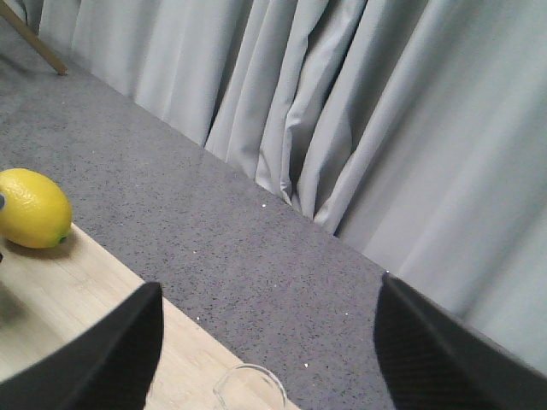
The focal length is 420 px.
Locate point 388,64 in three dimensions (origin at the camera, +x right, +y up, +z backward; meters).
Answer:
(0.153, 0.180, -0.576)

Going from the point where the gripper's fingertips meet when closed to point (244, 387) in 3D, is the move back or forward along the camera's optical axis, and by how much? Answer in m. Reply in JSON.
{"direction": "forward", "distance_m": 0.241}

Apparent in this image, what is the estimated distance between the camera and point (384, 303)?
10.8 cm

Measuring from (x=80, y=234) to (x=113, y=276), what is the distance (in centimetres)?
6.7

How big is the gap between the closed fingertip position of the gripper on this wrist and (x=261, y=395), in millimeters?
278

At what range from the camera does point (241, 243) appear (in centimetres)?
56.4

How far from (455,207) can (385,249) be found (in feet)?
0.447

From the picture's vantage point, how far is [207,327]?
1.385 feet

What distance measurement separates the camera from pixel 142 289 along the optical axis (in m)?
0.104

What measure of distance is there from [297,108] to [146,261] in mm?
309

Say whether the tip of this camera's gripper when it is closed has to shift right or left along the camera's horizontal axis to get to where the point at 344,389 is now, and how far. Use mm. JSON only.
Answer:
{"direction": "right", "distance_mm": 67}

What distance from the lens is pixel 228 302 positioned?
46.2 cm

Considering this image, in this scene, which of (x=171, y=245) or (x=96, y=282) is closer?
(x=96, y=282)

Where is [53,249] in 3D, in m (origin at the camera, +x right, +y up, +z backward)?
(-0.217, -0.053, -0.411)

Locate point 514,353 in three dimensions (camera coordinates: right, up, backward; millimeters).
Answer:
(325, -214, -575)

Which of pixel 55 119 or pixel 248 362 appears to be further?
pixel 55 119

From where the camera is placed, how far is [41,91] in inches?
28.48

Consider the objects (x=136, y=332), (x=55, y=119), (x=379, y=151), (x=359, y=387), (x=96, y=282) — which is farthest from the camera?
(x=55, y=119)

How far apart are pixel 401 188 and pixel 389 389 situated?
0.550m

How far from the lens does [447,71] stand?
557 mm

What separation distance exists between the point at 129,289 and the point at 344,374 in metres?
0.235

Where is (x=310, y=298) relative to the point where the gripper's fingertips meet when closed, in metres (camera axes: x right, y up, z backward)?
(0.042, -0.095, -0.402)

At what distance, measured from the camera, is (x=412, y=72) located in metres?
0.545

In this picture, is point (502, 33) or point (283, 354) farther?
point (502, 33)

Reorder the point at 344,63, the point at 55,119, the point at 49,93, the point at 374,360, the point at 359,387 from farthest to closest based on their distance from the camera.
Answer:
the point at 49,93
the point at 55,119
the point at 344,63
the point at 374,360
the point at 359,387

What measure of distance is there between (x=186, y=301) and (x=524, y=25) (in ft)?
1.633

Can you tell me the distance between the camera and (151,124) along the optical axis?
0.768m
